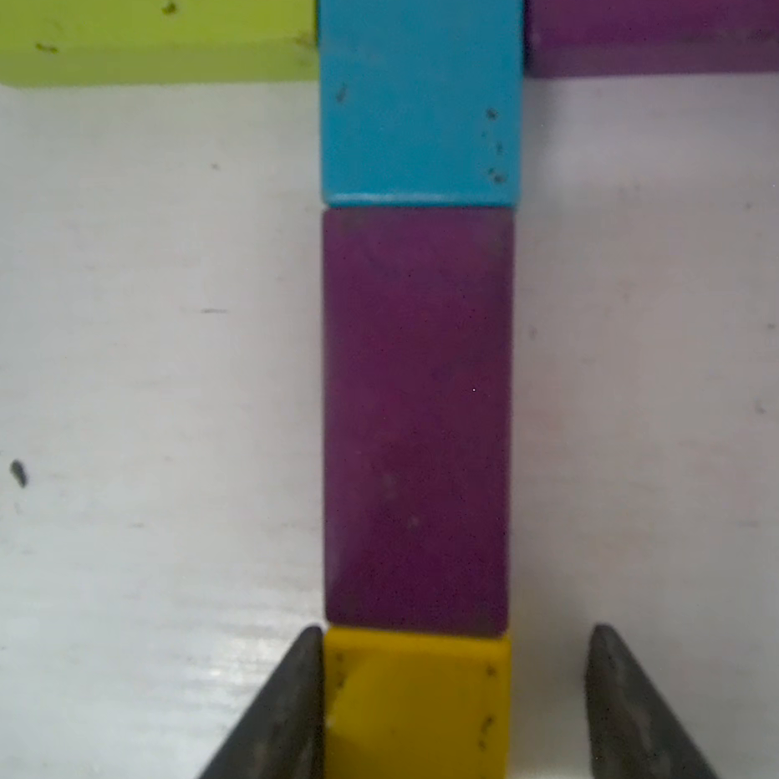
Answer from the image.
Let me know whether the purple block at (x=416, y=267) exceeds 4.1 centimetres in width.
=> no
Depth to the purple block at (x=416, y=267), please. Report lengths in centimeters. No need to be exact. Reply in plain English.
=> The camera depth at the purple block at (x=416, y=267) is 8 centimetres.
